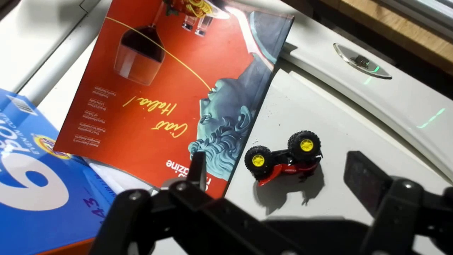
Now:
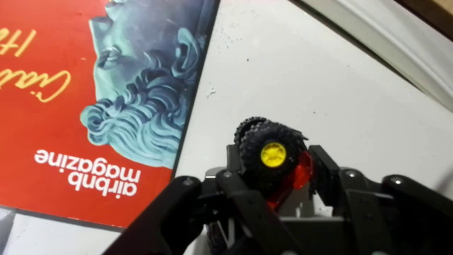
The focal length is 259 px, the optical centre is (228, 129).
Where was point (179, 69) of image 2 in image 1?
[239, 127]
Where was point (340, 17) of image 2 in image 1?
[354, 99]
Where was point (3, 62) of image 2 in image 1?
[161, 117]
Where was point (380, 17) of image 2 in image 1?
[386, 101]
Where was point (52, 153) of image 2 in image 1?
[173, 162]
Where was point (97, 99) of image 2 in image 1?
[197, 139]
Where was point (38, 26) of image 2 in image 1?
[178, 101]
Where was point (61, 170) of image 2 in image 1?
[175, 171]
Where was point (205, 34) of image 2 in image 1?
[255, 109]
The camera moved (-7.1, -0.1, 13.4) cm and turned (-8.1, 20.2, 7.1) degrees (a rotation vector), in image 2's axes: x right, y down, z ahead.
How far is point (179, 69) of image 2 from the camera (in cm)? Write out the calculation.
In image 1: (239, 127)
Lens distortion: small
With the camera's turn undone = (239, 127) rotated by (8.1, -20.2, -7.1) degrees = (142, 93)
Parallax in x = 142 - 179 = -37 px
Pixels from centre = 142 - 228 = -86 px
Depth = (focal length * move right - pixels from centre * move ahead) / parallax = (259 * (-7.1) - (-86) * 13.4) / (-37) = (-1838.9 - (-1152.4)) / (-37) = -686.5 / (-37) = 18.6 cm
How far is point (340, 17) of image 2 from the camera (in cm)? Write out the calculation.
In image 1: (354, 99)
Lens distortion: small
With the camera's turn undone = (354, 99) rotated by (8.1, -20.2, -7.1) degrees = (250, 56)
Parallax in x = 250 - 340 = -90 px
Pixels from centre = 250 - 228 = 22 px
Depth = (focal length * move right - pixels from centre * move ahead) / parallax = (259 * (-7.1) - 22 * 13.4) / (-90) = (-1838.9 - 294.8) / (-90) = -2133.7 / (-90) = 23.7 cm
